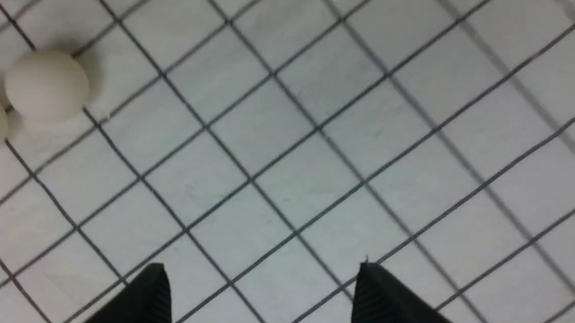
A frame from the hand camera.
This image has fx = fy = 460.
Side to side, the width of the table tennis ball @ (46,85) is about 4.6 centimetres.
